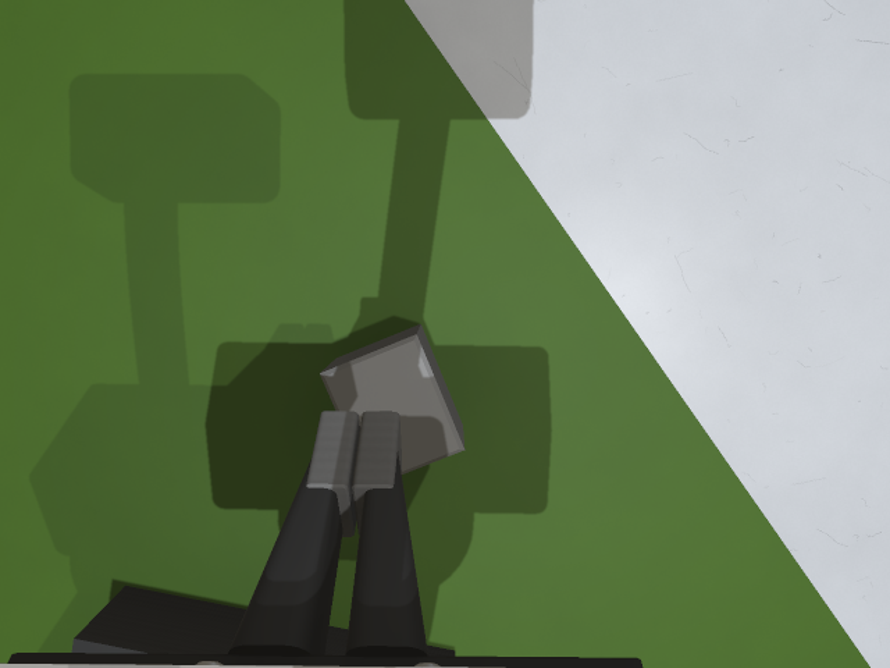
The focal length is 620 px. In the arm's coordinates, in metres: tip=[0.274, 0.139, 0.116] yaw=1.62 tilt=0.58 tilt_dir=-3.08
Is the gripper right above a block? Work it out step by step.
Block: pixel (402, 391)
Spot straight below the gripper: (387, 385)
Offset right in the image ≈ 0.005 m
Offset up in the image ≈ -0.002 m
Image right, in the arm's axes = (cos(yaw), sin(yaw)) = (cos(1.62), sin(1.62)) = (-0.049, 0.999)
Image up, in the arm's axes = (-sin(yaw), cos(yaw)) = (-0.999, -0.049)
Move = offset right · image right + offset up · image up = 0.005 · (-0.049, 0.999) + (-0.002) · (-0.999, -0.049) = (0.002, 0.005) m
Target = tip + move = (0.274, 0.139) + (0.002, 0.005) = (0.276, 0.144) m
Length of the move = √(0.002² + 0.005²) = 0.005 m
Lined up (within 0.02 m)? 0.005 < 0.02, so yes
